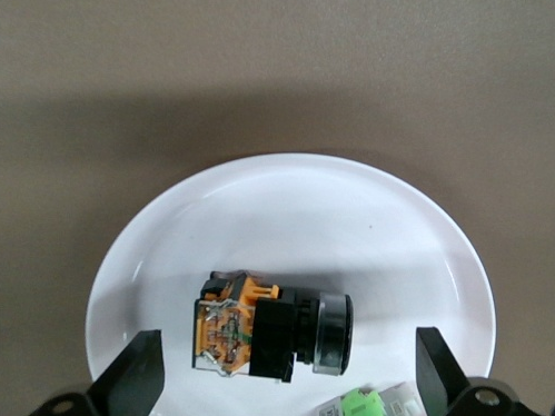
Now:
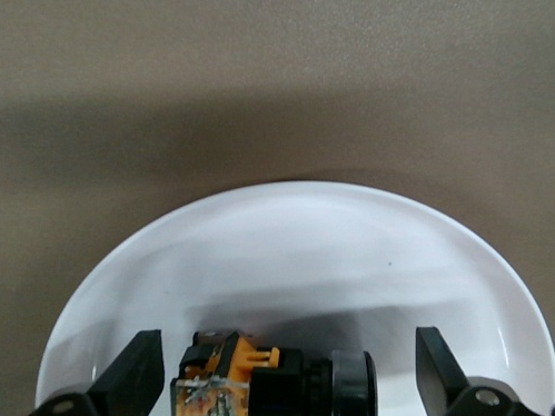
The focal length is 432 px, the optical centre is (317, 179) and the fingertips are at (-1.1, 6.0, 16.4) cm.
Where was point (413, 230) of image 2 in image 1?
[391, 201]
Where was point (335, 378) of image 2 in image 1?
[321, 311]
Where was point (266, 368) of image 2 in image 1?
[268, 298]
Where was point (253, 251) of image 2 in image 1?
[262, 209]
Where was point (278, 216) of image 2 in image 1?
[284, 182]
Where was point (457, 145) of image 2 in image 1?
[430, 135]
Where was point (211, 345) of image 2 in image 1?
[225, 280]
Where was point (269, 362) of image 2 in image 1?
[270, 295]
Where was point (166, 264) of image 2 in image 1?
[193, 215]
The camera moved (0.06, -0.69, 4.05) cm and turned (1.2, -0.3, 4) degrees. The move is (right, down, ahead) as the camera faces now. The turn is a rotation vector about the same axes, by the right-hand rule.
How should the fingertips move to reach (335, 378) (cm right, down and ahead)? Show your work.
Same point in image 1: (321, 311)
Lens distortion: small
Without the rotation = (321, 311) rotated by (-1.2, 0.3, -4) degrees = (333, 320)
Disparity in y = 320 − 378 = -58 px
Pixels from centre = 320 − 179 = 141 px
Depth = (focal length × move down − pixels from centre × move ahead) ÷ disparity = (432 × (-0.69) − 141 × 4.05) ÷ (-58) = (-298.08 − 571.05) ÷ (-58) = -869.13 ÷ (-58) = 15.0 cm
Right of the camera = (x − centre x) × depth ÷ focal length = (335 − 317) × 15.0 ÷ 432 = 0.6 cm
Down from the camera = (y − centre y) × depth ÷ focal length = (378 − 179) × 15.0 ÷ 432 = 6.9 cm
Offset = (right, down, depth) − fingertips = (0.6, 6.9, 15.0) − (-1.1, 6.0, 16.4) = (1.7, 0.9, -1.4) cm
Between the fingers? yes
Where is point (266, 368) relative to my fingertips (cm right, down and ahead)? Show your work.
Same point in image 1: (268, 298)
Lens distortion: small
Without the rotation = (268, 298) rotated by (-1.2, 0.3, -4) degrees = (279, 311)
Disparity in y = 311 − 368 = -57 px
Pixels from centre = 311 − 179 = 132 px
Depth = (focal length × move down − pixels from centre × move ahead) ÷ disparity = (432 × (-0.69) − 132 × 4.05) ÷ (-57) = (-298.08 − 534.6) ÷ (-57) = -832.68 ÷ (-57) = 14.6 cm
Right of the camera = (x − centre x) × depth ÷ focal length = (266 − 317) × 14.6 ÷ 432 = -1.7 cm
Down from the camera = (y − centre y) × depth ÷ focal length = (368 − 179) × 14.6 ÷ 432 = 6.4 cm
Offset = (right, down, depth) − fingertips = (-1.7, 6.4, 14.6) − (-1.1, 6.0, 16.4) = (-0.6, 0.4, -1.8) cm
Between the fingers? yes
